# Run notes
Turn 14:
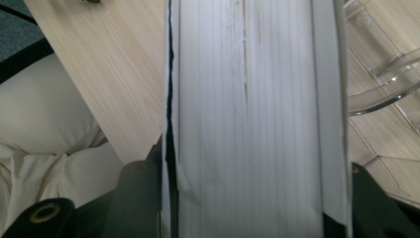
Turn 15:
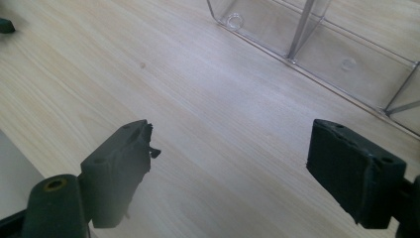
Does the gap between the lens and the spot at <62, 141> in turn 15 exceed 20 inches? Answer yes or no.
no
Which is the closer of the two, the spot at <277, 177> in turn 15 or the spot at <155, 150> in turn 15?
the spot at <277, 177> in turn 15
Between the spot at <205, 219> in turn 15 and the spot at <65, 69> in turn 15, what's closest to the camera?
the spot at <205, 219> in turn 15
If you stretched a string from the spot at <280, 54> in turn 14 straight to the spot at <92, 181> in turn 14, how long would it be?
roughly 16.0 inches
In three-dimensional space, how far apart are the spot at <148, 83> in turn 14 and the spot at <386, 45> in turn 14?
roughly 12.0 inches
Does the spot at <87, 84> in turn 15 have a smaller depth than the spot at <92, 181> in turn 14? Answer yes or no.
yes
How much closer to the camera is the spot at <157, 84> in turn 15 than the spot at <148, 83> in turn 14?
3.3 inches
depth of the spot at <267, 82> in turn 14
roughly 2.7 inches
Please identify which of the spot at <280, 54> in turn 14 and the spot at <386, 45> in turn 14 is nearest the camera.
the spot at <280, 54> in turn 14
